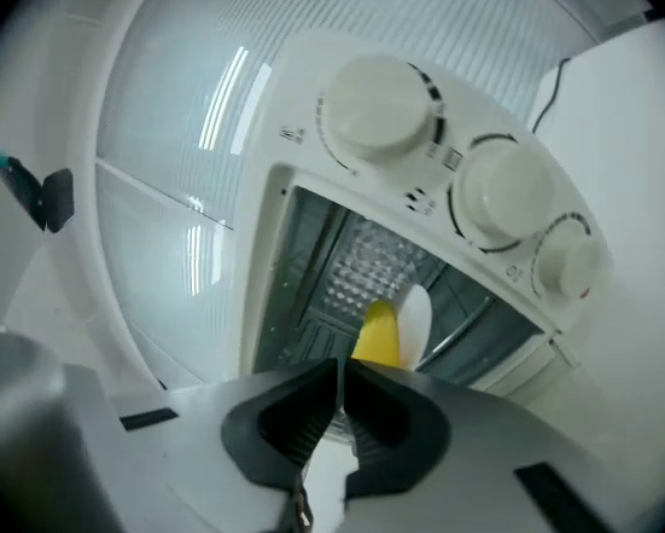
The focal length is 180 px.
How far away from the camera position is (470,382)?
0.463 ft

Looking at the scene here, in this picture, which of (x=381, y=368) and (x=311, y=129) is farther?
(x=381, y=368)

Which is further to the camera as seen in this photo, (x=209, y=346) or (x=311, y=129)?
(x=209, y=346)

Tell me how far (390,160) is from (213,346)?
0.887m

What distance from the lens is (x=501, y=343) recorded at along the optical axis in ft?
0.419

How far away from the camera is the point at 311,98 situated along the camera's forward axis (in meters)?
0.061

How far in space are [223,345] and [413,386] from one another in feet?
2.563

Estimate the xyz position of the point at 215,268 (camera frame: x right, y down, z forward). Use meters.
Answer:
(-0.341, 0.007, 0.484)

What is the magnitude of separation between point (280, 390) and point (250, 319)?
0.091 metres

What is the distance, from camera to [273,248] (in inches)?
4.35

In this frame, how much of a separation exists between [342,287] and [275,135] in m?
0.323

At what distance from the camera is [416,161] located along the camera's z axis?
66 mm

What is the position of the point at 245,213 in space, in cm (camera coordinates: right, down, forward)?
(-4.7, -2.9, 9.2)

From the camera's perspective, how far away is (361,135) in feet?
0.199

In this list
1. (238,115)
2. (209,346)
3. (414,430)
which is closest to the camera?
(414,430)

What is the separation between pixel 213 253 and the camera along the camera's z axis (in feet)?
1.517

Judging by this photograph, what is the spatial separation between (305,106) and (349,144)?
26 mm

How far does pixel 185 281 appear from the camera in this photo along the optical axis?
54.3 cm

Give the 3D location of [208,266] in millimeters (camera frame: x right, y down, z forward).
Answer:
(-370, 0, 488)

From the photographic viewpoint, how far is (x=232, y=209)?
0.400m

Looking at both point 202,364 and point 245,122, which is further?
point 202,364

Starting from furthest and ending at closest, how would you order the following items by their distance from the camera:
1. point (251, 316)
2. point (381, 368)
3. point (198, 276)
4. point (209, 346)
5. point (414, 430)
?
point (209, 346) > point (198, 276) > point (251, 316) > point (381, 368) > point (414, 430)

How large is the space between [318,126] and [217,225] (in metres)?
0.462
